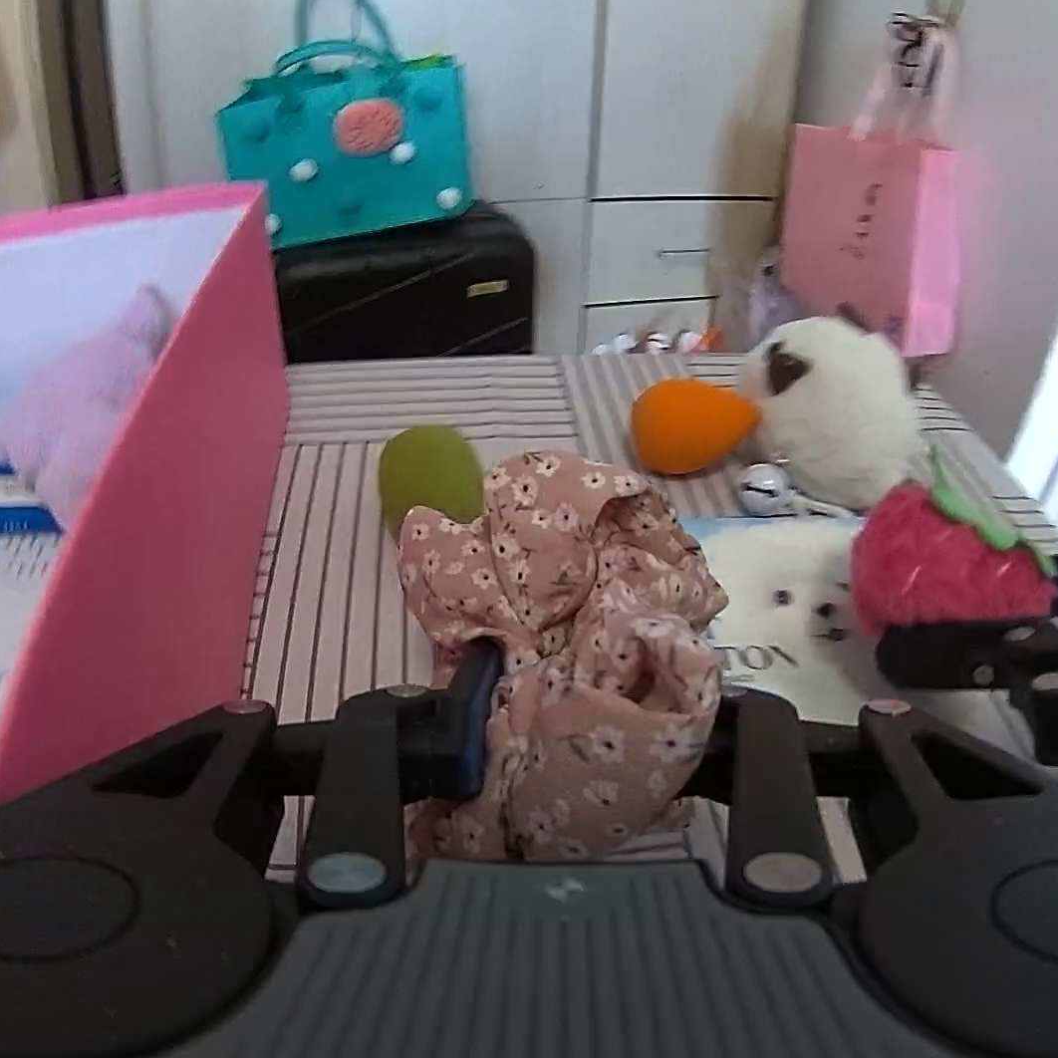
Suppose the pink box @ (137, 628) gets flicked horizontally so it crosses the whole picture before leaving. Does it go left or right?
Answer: Right.
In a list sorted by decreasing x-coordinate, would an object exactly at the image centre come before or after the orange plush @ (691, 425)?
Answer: After.
